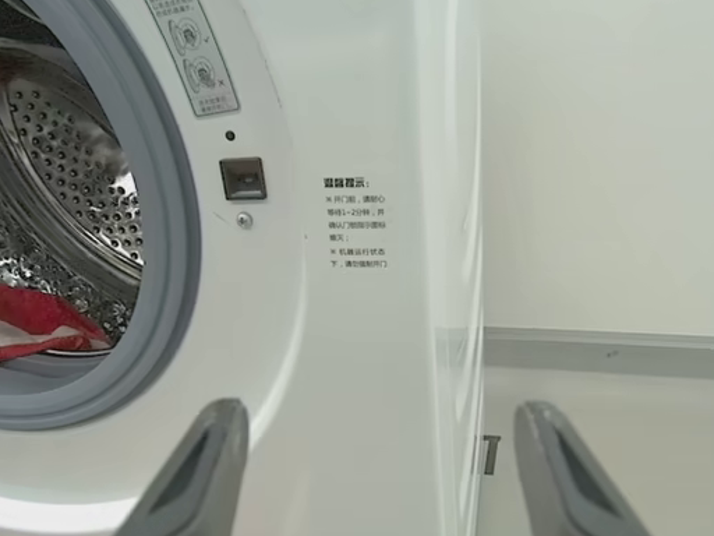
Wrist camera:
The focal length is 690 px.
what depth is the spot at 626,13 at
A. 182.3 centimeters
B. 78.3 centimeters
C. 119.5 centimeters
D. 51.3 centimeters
B. 78.3 centimeters
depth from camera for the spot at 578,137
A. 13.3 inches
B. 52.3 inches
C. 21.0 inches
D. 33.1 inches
D. 33.1 inches
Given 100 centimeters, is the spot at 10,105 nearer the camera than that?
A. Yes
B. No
A. Yes
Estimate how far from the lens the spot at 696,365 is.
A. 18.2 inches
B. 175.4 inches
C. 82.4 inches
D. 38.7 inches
D. 38.7 inches
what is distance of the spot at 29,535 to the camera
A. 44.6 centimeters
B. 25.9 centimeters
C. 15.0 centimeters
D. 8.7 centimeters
A. 44.6 centimeters
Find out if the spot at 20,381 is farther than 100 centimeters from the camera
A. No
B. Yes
A. No
